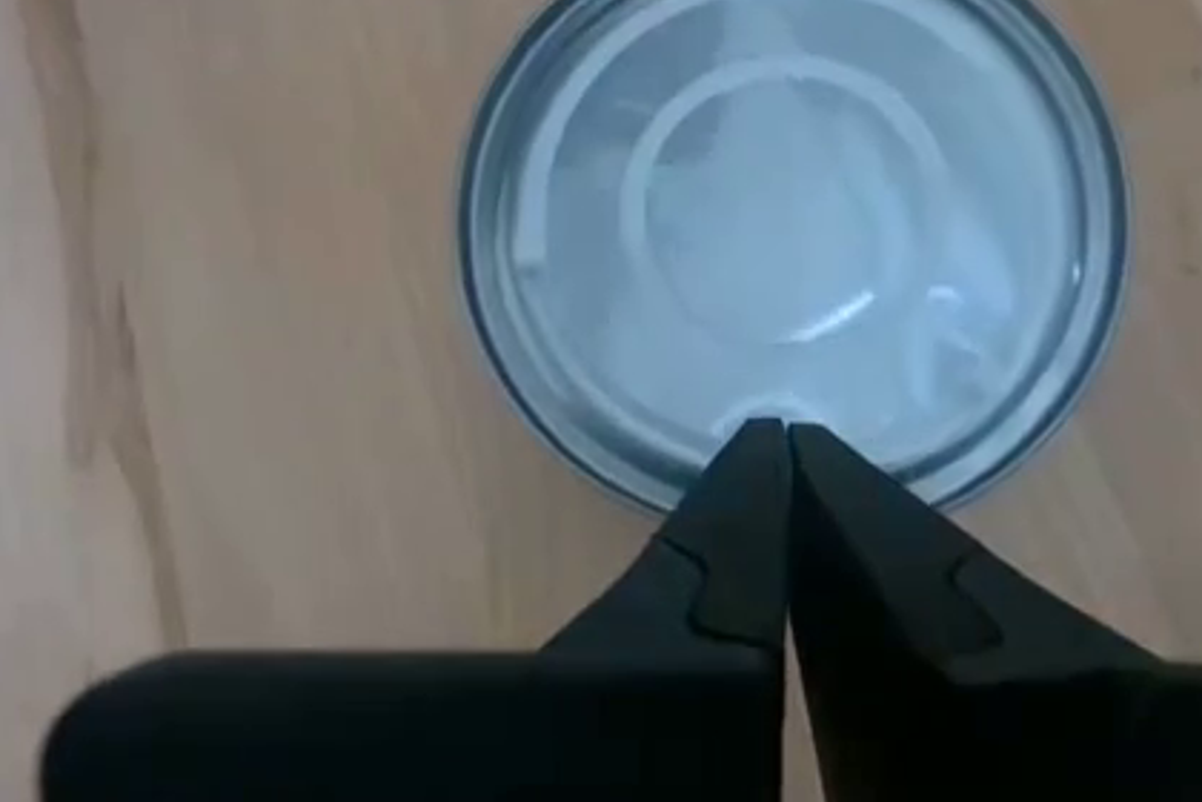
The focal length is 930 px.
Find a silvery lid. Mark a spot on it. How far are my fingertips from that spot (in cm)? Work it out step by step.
Where the fingertips would meet: pixel (798, 455), depth ≈ 10.9 cm
Silvery lid: pixel (794, 207), depth ≈ 11.6 cm
Ahead = object depth − fingertip depth = 11.6 − 10.9 = 0.7 cm
Right of the fingertips ≈ 0.0 cm
Down from the fingertips ≈ -3.0 cm
Straight-line distance = √(ahead² + right² + down²) = √(0.7² + 0.0² + (-3.0)²) = 3.1 cm
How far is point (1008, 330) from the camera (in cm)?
11.3
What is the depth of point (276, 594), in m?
0.138
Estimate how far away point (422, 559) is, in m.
0.138
